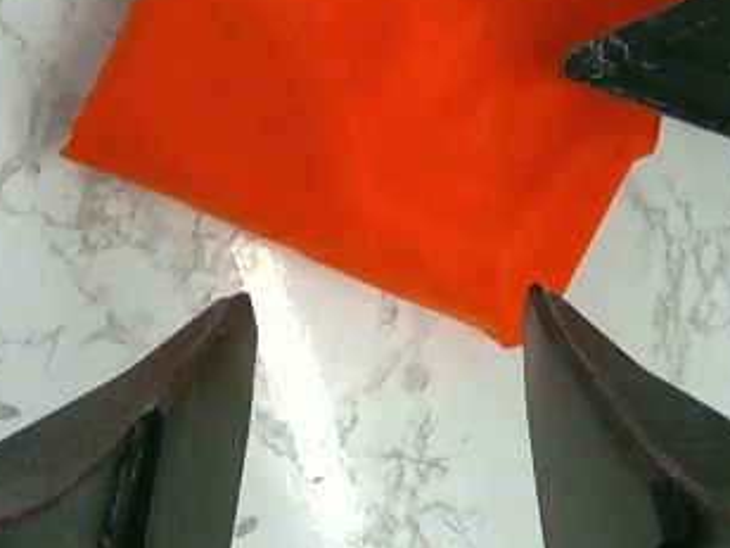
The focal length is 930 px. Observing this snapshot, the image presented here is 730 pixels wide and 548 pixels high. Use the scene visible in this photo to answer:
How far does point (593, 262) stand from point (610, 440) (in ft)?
1.202

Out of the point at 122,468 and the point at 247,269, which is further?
the point at 247,269

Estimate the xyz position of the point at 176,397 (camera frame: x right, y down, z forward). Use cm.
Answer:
(-2.0, 1.3, 10.0)

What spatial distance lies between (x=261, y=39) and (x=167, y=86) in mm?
39

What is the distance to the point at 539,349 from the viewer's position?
0.133 m

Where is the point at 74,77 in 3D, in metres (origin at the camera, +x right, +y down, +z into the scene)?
(-0.109, -0.074, 0.346)

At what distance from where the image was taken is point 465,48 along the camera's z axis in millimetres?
363

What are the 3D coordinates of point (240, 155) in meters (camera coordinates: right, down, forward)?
(-0.046, -0.044, 0.342)

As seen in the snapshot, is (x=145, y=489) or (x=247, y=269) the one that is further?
(x=247, y=269)

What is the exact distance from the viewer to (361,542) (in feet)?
1.319

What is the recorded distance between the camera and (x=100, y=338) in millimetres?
355

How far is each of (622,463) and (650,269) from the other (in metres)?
0.392

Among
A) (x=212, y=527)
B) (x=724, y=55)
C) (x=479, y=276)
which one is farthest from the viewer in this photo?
(x=479, y=276)

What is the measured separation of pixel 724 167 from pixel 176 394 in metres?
0.434

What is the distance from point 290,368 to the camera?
38.6cm

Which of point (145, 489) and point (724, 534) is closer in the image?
point (724, 534)

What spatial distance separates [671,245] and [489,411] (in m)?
0.130

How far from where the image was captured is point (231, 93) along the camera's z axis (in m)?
0.338

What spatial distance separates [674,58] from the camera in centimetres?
33.3

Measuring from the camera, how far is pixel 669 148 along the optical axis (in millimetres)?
460

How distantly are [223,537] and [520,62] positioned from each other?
11.32 inches

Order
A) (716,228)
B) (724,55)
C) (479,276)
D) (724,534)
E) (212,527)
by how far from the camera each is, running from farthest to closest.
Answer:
(716,228), (479,276), (724,55), (212,527), (724,534)

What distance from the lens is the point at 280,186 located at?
348 millimetres
